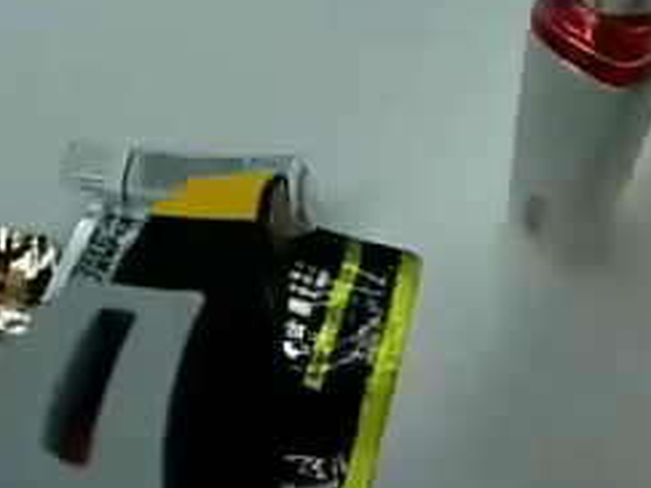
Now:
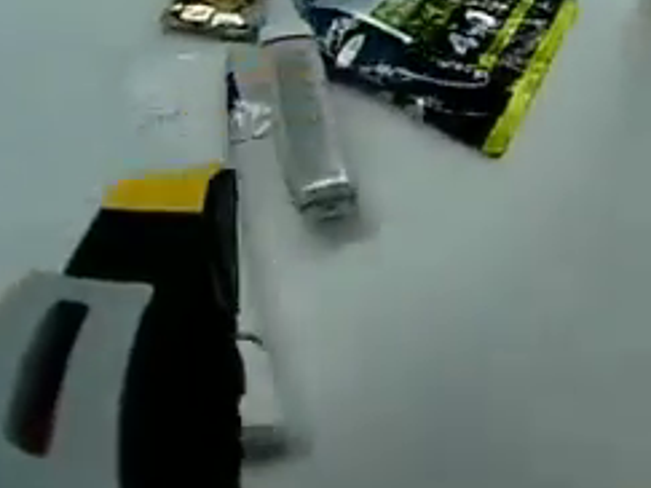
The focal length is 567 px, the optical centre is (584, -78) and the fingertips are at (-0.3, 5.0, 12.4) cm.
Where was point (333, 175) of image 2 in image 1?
out of view
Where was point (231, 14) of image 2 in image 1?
[17, 311]
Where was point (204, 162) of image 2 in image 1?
out of view
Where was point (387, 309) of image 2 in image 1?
out of view
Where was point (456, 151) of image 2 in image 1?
out of view
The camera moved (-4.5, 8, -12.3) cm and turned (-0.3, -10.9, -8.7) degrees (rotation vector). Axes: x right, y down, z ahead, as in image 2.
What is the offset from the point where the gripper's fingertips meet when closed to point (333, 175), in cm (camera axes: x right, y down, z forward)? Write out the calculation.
In image 1: out of view, so can't triangulate
Estimated depth ≈ 18.4 cm
Right of the camera ≈ -9.5 cm
Down from the camera ≈ 9.6 cm
Offset = (right, down, depth) - fingertips = (-9.5, 9.6, 18.4) - (-0.3, 5.0, 12.4) = (-9.2, 4.6, 6.0) cm
Would the fingertips close on that exact spot? no
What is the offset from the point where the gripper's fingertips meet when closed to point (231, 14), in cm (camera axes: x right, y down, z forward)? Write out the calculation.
In image 1: (17, 311)
Lens distortion: too large to triangulate
Estimated depth ≈ 26.5 cm
Right of the camera ≈ -19.4 cm
Down from the camera ≈ 5.1 cm
Offset = (right, down, depth) - fingertips = (-19.4, 5.1, 26.5) - (-0.3, 5.0, 12.4) = (-19.1, 0.1, 14.1) cm
Would the fingertips close on that exact spot? no
